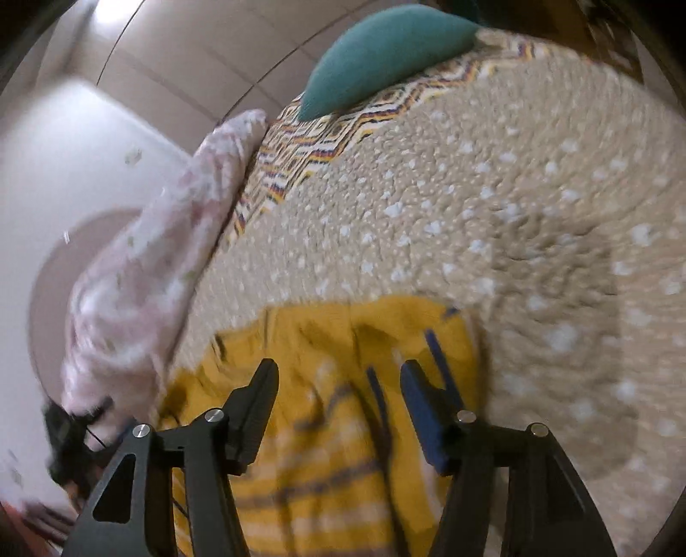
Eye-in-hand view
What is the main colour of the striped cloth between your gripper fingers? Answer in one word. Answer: Yellow
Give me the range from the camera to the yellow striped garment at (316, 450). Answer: about 16.5cm
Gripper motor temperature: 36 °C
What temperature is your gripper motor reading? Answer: My gripper motor is reading 36 °C.
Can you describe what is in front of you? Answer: A crumpled piece of striped cloth lies between my gripper's dark fingers, on a beige surface with pale spots. Behind it are a cushion, a zigzag-patterned cover and a bunched pale pink and white cloth. The view is tilted, with a tiled floor towards the top left.
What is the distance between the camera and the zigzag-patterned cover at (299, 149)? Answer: about 53.4cm
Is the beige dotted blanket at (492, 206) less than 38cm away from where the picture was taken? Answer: yes
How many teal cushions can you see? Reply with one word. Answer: One
